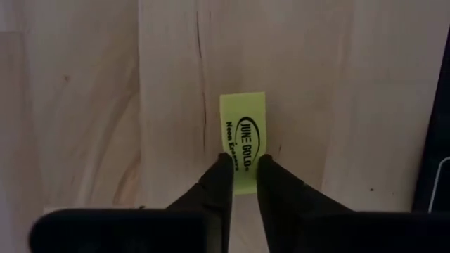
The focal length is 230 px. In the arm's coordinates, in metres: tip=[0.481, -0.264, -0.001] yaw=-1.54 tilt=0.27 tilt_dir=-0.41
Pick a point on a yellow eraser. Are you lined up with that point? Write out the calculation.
Yellow eraser: at (243, 141)
Going straight down, the gripper lands at: (247, 168)
Gap right in the picture ≈ -0.004 m
Gap up in the picture ≈ 0.014 m
Picture right, in the arm's axes = (cos(yaw), sin(yaw)) = (cos(-1.54), sin(-1.54)) = (0.031, -1.000)
Picture up, in the arm's axes = (-sin(yaw), cos(yaw)) = (1.000, 0.031)
Move = gap right × picture right + gap up × picture up = -0.004 × (0.031, -1.000) + 0.014 × (1.000, 0.031) = (0.014, 0.004) m
New position = tip + move = (0.481, -0.264) + (0.014, 0.004) = (0.495, -0.260) m
Length of the move = √(0.014² + 0.004²) = 0.015 m
Lined up (within 0.02 m)? 0.015 < 0.02, so yes
